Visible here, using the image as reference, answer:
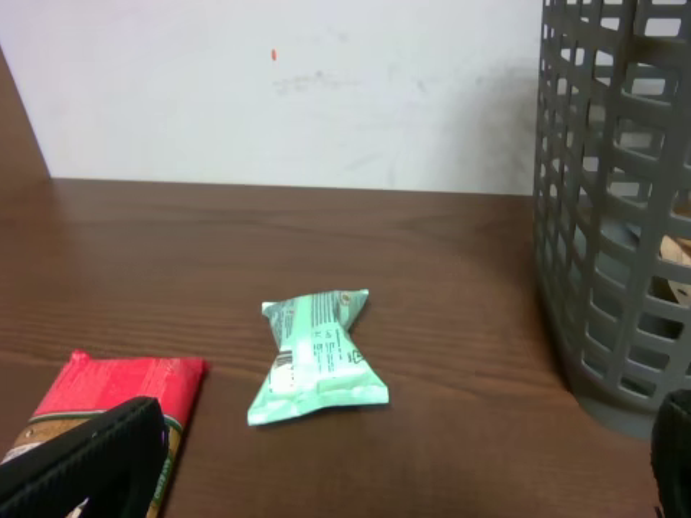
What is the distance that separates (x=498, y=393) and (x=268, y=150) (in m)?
0.458

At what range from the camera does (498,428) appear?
295 millimetres

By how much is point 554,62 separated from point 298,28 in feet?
1.174

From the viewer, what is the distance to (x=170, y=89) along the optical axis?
0.628 metres

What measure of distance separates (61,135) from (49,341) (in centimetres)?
41.7

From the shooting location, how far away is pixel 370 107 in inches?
23.13

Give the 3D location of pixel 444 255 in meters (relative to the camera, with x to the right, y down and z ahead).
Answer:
(0.104, -0.004, 0.486)

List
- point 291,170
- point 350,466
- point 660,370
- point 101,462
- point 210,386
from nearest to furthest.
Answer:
point 101,462
point 660,370
point 350,466
point 210,386
point 291,170

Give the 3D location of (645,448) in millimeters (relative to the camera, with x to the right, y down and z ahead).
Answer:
(53, 34, 78)

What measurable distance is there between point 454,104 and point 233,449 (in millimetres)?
456

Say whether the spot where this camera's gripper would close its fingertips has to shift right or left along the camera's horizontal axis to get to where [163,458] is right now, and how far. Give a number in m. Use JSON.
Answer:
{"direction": "left", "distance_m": 0.039}

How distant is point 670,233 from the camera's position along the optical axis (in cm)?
19.2

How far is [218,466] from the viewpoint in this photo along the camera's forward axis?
0.942 ft

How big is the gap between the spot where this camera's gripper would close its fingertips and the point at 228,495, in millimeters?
214

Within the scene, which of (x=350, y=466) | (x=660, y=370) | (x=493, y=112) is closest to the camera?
(x=660, y=370)

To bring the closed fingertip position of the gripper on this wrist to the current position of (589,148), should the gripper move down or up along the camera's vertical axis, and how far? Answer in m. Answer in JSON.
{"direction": "up", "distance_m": 0.091}

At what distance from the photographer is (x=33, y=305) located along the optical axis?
1.469ft

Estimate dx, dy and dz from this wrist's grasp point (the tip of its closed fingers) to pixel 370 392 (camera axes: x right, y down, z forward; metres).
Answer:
(0.009, 0.052, 0.205)

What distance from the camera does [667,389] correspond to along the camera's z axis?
24.1 centimetres

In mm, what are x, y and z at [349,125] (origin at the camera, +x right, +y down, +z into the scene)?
(6, -172, 606)

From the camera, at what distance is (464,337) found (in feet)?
1.225

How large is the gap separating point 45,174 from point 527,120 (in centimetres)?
69.1

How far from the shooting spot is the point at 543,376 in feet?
1.087

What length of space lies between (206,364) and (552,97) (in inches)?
12.37

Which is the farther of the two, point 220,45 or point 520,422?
point 220,45

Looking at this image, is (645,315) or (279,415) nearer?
(645,315)

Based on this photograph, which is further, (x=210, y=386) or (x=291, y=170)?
(x=291, y=170)
